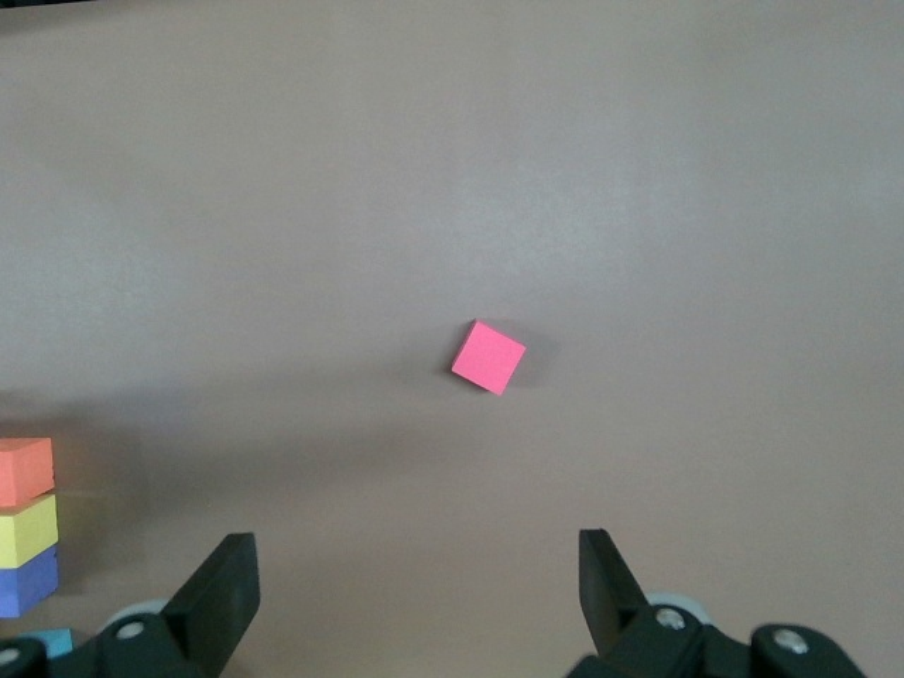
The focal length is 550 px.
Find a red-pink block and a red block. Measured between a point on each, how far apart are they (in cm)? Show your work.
Red-pink block: pixel (488, 359), depth ~ 58.5 cm
Red block: pixel (26, 458), depth ~ 60.9 cm
Offset across the image ~ 53.0 cm
Depth offset = 60.9 - 58.5 = 2.4 cm
Distance = sqrt(offset across the image**2 + depth offset**2) = sqrt(53.0**2 + 2.4**2) = 53.1 cm
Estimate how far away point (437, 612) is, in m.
0.674
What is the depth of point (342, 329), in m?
0.639
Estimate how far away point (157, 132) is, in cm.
61.6
